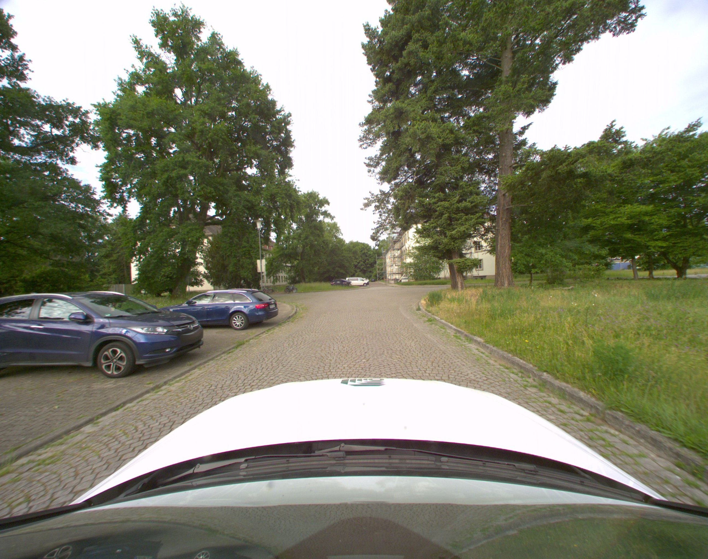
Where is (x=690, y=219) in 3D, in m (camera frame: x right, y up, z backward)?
(25.34, 4.37, -20.24)

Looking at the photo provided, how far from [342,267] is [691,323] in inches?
2915

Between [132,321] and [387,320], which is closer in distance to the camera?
[132,321]

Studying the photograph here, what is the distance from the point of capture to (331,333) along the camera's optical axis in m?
7.82

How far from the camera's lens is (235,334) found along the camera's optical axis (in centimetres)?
881

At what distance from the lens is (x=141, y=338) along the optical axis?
16.0 feet

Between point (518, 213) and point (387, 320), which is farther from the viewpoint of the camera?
point (518, 213)

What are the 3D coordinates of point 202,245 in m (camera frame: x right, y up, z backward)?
(-13.10, 2.69, -22.17)

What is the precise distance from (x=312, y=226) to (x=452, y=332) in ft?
178

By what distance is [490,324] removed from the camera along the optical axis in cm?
688

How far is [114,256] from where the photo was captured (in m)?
52.5

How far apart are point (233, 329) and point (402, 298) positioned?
12351 millimetres

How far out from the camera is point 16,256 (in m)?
20.3

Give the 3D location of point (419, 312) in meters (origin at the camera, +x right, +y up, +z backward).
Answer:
(2.75, -1.55, -11.96)

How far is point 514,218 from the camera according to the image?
700 inches

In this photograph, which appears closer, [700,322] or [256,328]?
[700,322]

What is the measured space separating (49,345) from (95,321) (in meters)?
0.84

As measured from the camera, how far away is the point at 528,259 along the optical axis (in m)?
15.4

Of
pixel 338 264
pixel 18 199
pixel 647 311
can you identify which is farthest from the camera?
pixel 338 264

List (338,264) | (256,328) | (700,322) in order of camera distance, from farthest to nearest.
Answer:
(338,264)
(256,328)
(700,322)

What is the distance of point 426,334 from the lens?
23.7ft

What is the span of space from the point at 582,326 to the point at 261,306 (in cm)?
898

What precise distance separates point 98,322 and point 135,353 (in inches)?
38.7
